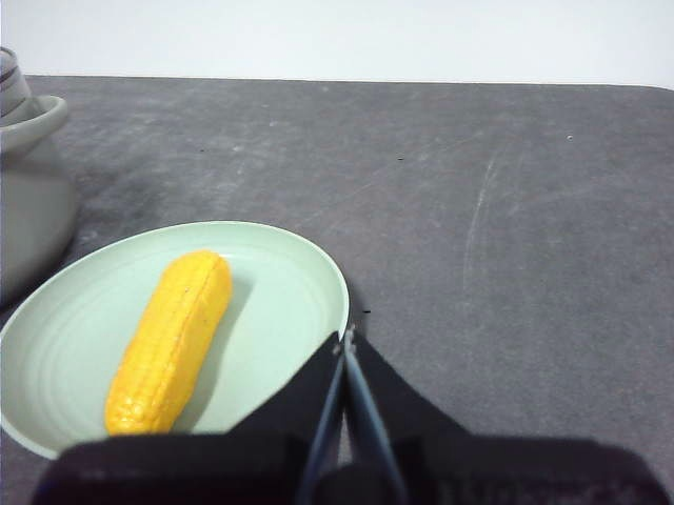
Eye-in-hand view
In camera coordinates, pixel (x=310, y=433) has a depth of 8 cm.
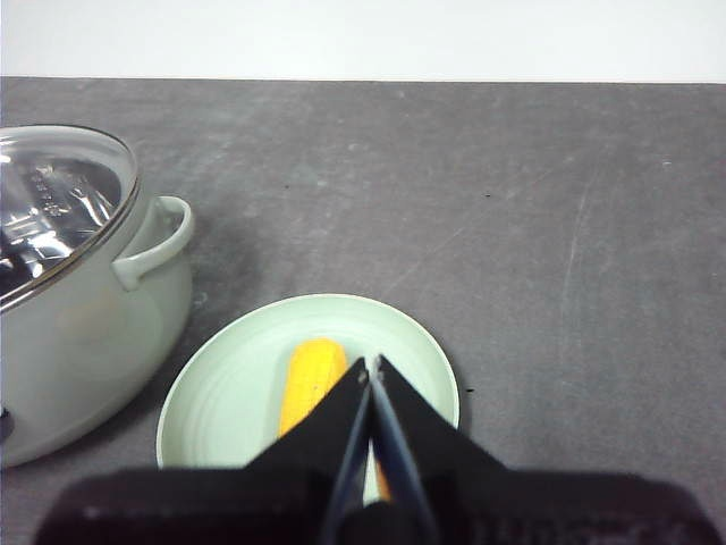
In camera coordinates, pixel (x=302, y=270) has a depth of 48 cm.
